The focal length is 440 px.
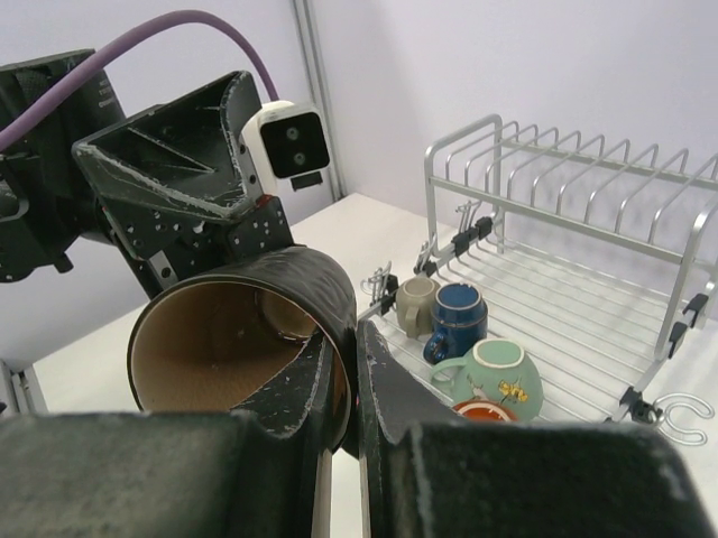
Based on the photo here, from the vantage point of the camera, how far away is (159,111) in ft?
0.648

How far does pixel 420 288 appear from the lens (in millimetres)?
552

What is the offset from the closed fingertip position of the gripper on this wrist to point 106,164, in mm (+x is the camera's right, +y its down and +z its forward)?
(-96, -63, 23)

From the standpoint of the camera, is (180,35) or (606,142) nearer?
(606,142)

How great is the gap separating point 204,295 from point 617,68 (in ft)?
1.815

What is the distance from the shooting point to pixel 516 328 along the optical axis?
60.3 cm

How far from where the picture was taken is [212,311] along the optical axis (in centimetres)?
16.2

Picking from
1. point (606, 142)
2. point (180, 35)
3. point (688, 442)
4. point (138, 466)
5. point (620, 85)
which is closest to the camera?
point (138, 466)

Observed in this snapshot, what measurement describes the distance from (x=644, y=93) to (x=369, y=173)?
0.546 meters

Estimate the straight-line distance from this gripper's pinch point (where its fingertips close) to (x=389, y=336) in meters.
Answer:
0.486

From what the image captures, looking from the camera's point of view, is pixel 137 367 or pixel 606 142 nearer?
pixel 137 367

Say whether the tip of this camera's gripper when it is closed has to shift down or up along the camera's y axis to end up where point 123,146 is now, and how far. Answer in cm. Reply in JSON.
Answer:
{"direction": "up", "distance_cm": 7.4}

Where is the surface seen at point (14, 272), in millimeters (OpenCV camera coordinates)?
(-224, 0, 282)

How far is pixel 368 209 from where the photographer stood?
0.960 metres

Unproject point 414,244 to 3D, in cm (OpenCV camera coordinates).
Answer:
(10.3, -5.2, 81.5)

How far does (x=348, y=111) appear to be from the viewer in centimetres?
90.1

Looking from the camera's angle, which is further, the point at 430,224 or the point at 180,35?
the point at 180,35

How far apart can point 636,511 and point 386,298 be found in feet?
1.839

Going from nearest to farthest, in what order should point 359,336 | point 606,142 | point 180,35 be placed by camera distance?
point 359,336 < point 606,142 < point 180,35

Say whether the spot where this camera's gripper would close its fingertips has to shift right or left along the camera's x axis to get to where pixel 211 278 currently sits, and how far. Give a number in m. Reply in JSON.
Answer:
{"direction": "left", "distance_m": 0.038}

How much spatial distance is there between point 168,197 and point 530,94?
0.570 meters

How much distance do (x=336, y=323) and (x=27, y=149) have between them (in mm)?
239

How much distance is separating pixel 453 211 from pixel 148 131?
0.684 metres

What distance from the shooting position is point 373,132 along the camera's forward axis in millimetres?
876

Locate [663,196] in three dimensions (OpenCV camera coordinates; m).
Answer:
(0.367, -0.092, 0.523)

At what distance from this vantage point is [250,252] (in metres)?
0.270

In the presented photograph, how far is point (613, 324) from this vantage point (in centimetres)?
58.3
